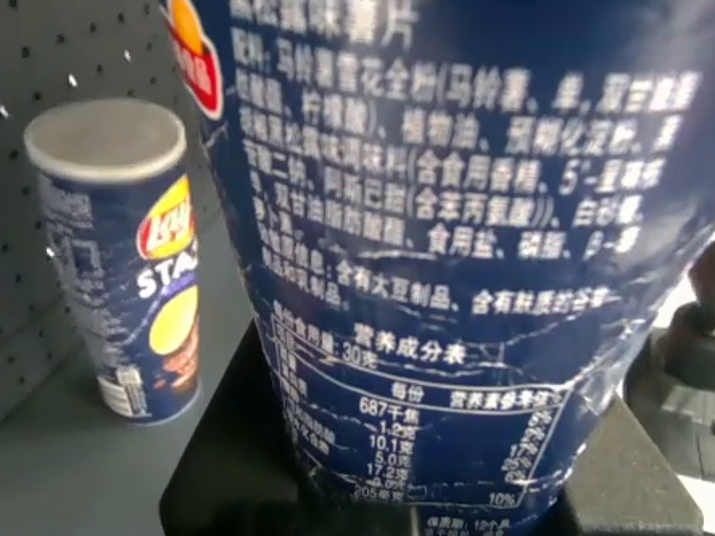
- which one closer to camera, the spot at pixel (13, 435) or the spot at pixel (638, 377)?
= spot at pixel (13, 435)
- How far is the spot at pixel (119, 515) from where the picture was taken? Report lengths in centimetres.
= 30.5
- Judging from the image, how far is the spot at pixel (638, 377) from the spot at pixel (87, 424)? Report lengths in centimetres.
= 54.6
- Checking: how far is the spot at pixel (95, 506) from my camera right now? Report lengths in centimetres.
= 30.7
- Tell me how far into the scene the spot at pixel (707, 401) sits, measured from the camera. Report lengths in centimetres.
= 56.0
- does the camera sit more than 30 centimetres from the spot at pixel (678, 388)
True or false?
= true
- Is the spot at pixel (87, 424) less than 90 centimetres from the camera? True or false?
= true
- Measure the straight-line distance from the spot at pixel (678, 388) to the spot at pixel (95, 506). Report lengths in centimetres.
= 57.3
